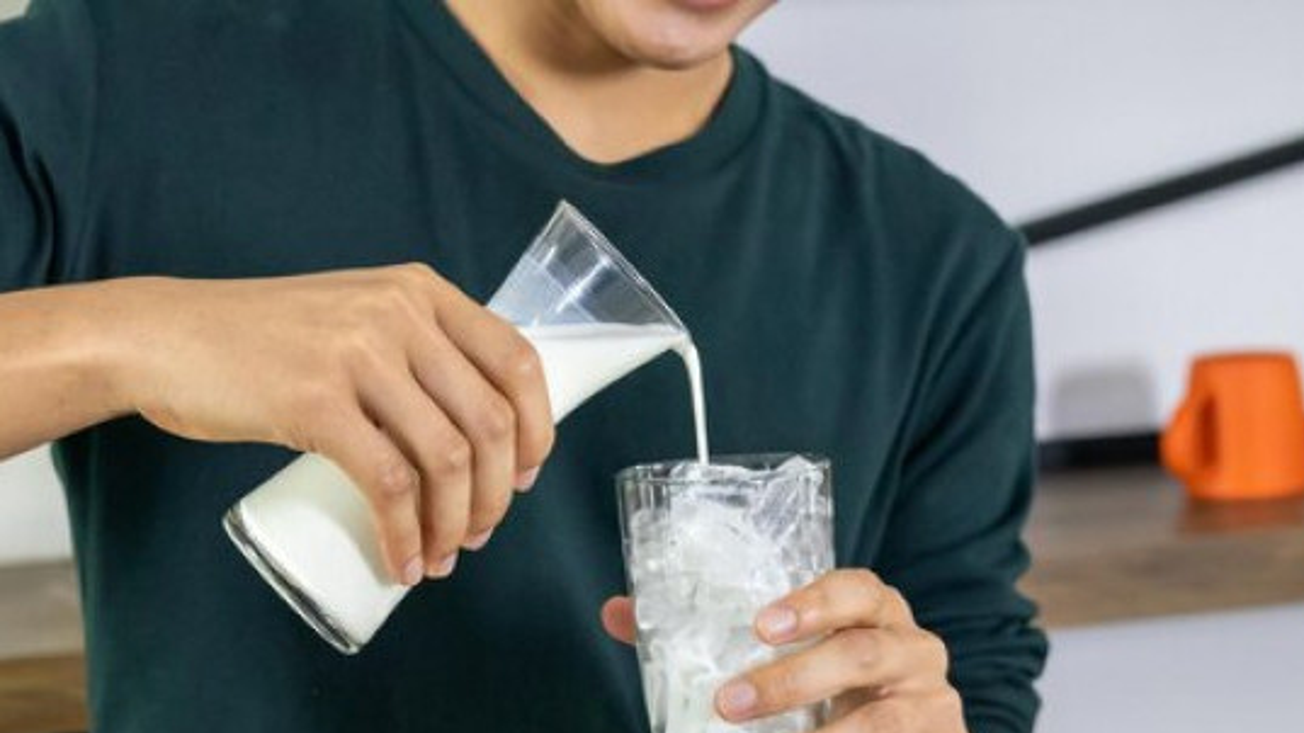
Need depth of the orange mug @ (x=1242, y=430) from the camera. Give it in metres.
Around 2.452 metres
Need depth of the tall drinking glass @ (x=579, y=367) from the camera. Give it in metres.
Around 1.518 metres
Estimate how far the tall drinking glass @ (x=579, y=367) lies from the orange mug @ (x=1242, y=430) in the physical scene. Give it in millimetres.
Around 1000 millimetres
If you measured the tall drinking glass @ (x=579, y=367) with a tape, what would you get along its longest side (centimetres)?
Around 18.4 centimetres
